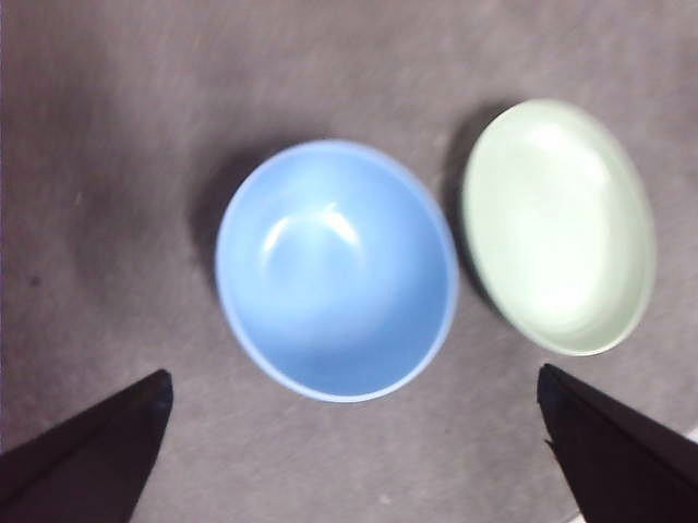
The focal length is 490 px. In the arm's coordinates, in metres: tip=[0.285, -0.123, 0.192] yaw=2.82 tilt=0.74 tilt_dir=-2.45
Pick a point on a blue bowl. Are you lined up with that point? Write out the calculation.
Blue bowl: at (338, 266)
Going straight down, the gripper lands at: (224, 387)
Offset right in the image ≈ 0.064 m
Offset up in the image ≈ 0.074 m
Image right, in the arm's axes = (cos(yaw), sin(yaw)) = (cos(2.82), sin(2.82)) = (-0.949, 0.316)
Image up, in the arm's axes = (-sin(yaw), cos(yaw)) = (-0.316, -0.949)
Move = offset right × image right + offset up × image up = 0.064 × (-0.949, 0.316) + 0.074 × (-0.316, -0.949) = (-0.084, -0.050) m
Target = tip + move = (0.285, -0.123) + (-0.084, -0.050) = (0.201, -0.173) m
Distance to move = √((-0.084)² + (-0.050)²) = 0.098 m
Lined up (within 0.02 m)? 0.098 ≥ 0.02, so no
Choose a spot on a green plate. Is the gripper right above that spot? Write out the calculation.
Green plate: at (558, 217)
Going straight down, the gripper lands at: (224, 387)
Offset right in the image ≈ 0.263 m
Offset up in the image ≈ 0.135 m
Image right, in the arm's axes = (cos(yaw), sin(yaw)) = (cos(2.82), sin(2.82)) = (-0.949, 0.316)
Image up, in the arm's axes = (-sin(yaw), cos(yaw)) = (-0.316, -0.949)
Move = offset right × image right + offset up × image up = 0.263 × (-0.949, 0.316) + 0.135 × (-0.316, -0.949) = (-0.292, -0.045) m
Target = tip + move = (0.285, -0.123) + (-0.292, -0.045) = (-0.007, -0.168) m
Distance to move = √((-0.292)² + (-0.045)²) = 0.295 m
Lined up (within 0.02 m)? 0.295 ≥ 0.02, so no
